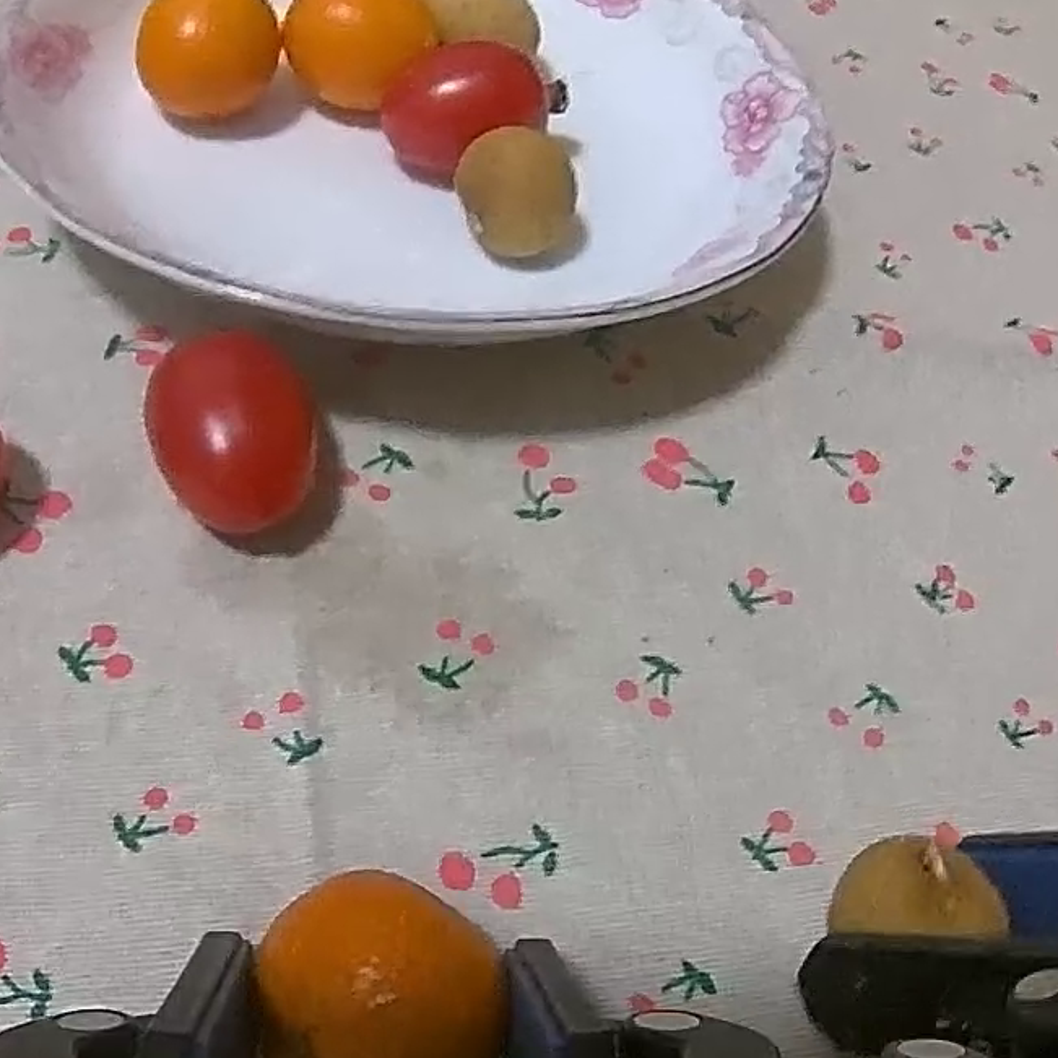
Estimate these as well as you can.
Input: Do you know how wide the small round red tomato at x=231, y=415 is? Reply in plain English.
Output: Side to side, the width of the small round red tomato at x=231, y=415 is about 28 millimeters.
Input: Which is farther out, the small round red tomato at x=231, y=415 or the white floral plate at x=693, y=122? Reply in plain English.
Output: Between the small round red tomato at x=231, y=415 and the white floral plate at x=693, y=122, the object deeper in the scene is the white floral plate.
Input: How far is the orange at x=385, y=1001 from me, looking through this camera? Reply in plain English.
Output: The distance between the lens and the orange at x=385, y=1001 is 139 millimeters.
